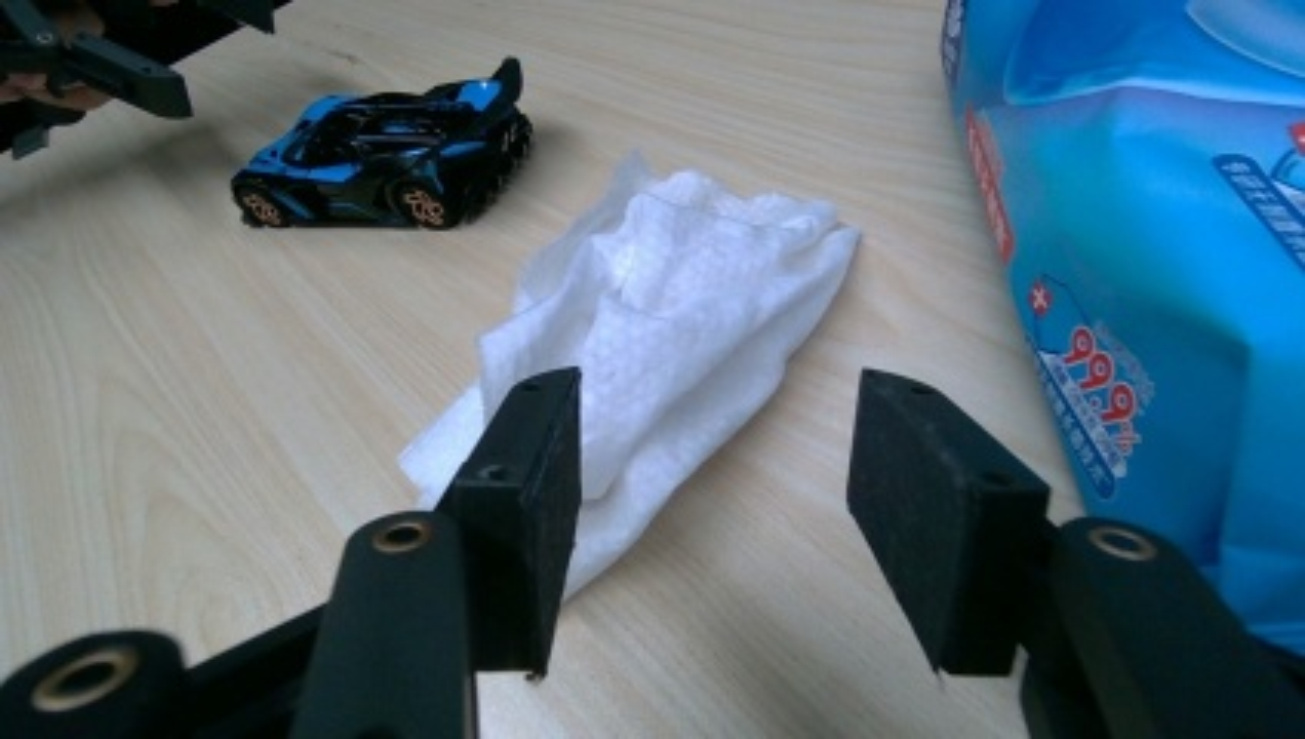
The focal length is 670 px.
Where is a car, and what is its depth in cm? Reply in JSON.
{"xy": [386, 158], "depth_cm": 25.4}
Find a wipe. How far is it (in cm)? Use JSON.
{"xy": [678, 294], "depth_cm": 17.0}
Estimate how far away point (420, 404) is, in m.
0.200
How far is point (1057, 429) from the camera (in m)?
0.147
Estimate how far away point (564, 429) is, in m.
0.087
